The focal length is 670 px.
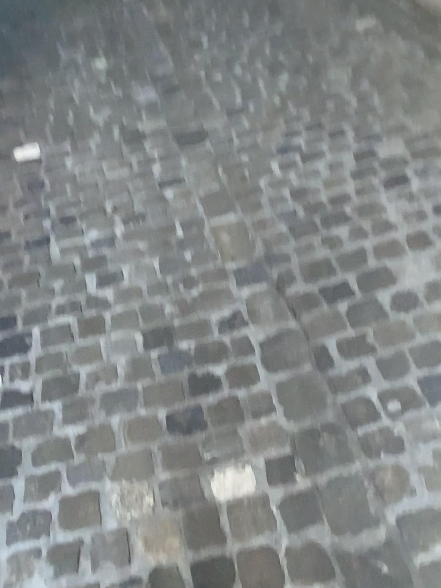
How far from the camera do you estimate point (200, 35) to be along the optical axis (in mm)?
3595

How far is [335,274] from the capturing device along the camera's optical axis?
1.88 meters

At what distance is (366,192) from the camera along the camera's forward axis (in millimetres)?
2137

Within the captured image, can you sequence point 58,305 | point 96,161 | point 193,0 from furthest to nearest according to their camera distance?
point 193,0, point 96,161, point 58,305

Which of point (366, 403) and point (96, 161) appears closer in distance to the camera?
point (366, 403)

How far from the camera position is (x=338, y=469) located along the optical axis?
4.60 ft

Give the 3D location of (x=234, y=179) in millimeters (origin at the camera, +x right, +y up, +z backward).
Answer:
(51, 405, -2377)

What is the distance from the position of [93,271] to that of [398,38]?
184 cm

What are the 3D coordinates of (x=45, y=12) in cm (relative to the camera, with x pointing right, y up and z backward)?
(-115, 185, -447)

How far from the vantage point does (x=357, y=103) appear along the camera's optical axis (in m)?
2.60

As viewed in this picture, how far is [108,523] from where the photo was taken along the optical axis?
4.54 ft

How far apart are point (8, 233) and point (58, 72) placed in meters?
1.53

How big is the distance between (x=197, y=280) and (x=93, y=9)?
3.07 m

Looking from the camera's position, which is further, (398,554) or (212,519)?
(212,519)

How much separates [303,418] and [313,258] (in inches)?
23.1

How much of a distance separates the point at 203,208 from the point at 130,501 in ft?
3.72

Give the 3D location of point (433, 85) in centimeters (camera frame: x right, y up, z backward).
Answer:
(83, 81, -258)

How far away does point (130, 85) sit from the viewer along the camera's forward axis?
3253 millimetres

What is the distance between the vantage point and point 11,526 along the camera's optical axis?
4.61 feet

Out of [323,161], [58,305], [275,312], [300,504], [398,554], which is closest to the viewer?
[398,554]

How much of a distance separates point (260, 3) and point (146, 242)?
7.33 ft

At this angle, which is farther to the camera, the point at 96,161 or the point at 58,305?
the point at 96,161

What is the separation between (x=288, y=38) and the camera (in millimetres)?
3280
